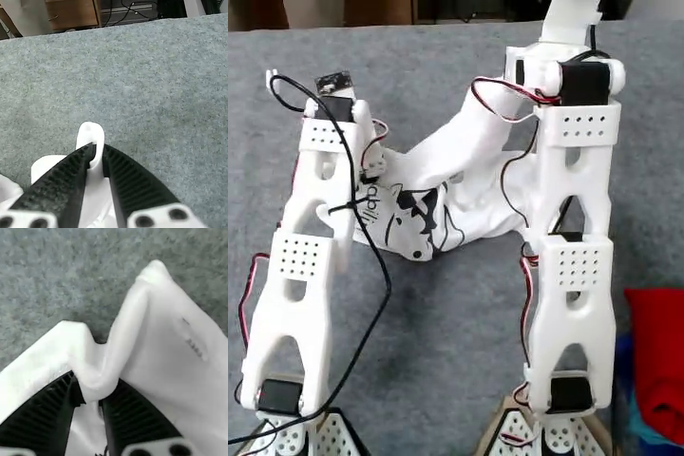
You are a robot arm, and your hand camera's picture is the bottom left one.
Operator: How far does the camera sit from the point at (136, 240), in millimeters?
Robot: Around 99 mm.
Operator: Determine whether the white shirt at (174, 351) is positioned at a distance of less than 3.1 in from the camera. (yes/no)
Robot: No.
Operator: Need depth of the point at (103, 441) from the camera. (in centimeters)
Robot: Around 12.9 cm.
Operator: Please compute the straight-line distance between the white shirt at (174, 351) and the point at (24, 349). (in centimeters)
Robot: Around 6.8 cm.
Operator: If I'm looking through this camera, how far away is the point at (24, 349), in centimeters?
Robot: Around 11.4 cm.
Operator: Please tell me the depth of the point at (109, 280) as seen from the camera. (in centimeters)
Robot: Around 10.6 cm.
